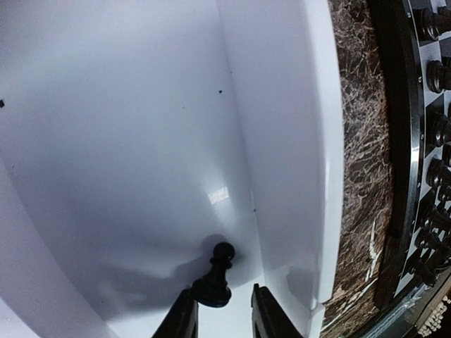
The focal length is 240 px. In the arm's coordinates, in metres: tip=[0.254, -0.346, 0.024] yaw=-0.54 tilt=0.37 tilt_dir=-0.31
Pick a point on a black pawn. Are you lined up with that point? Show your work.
Black pawn: pixel (210, 290)
Going straight down, the gripper lands at: (220, 288)
Error right in the picture ≈ -0.007 m
Error up in the picture ≈ 0.012 m
Picture right, in the arm's axes = (cos(yaw), sin(yaw)) = (cos(-0.54), sin(-0.54)) = (0.858, -0.514)
Picture up, in the arm's axes = (-sin(yaw), cos(yaw)) = (0.514, 0.858)
Move = error right × picture right + error up × picture up = -0.007 × (0.858, -0.514) + 0.012 × (0.514, 0.858) = (0.000, 0.014) m
New position = tip + move = (0.254, -0.346) + (0.000, 0.014) = (0.254, -0.332) m
Distance to move = √(0.000² + 0.014²) = 0.014 m
Lined up (within 0.02 m)? 0.014 < 0.02, so yes
